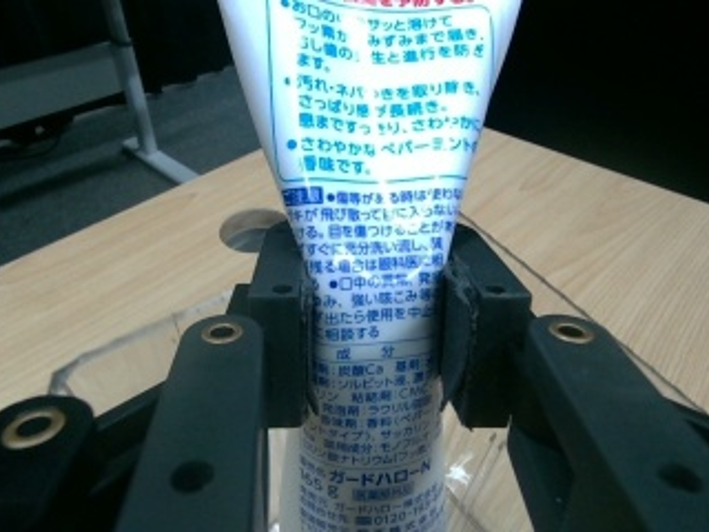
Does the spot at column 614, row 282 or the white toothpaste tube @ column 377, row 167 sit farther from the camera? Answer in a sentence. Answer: Of the spot at column 614, row 282 and the white toothpaste tube @ column 377, row 167, the one sitting further away is the spot at column 614, row 282.
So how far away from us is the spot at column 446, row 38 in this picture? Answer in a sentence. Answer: The range from the camera to the spot at column 446, row 38 is 86 mm.
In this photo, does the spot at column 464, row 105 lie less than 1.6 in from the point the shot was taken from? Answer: no
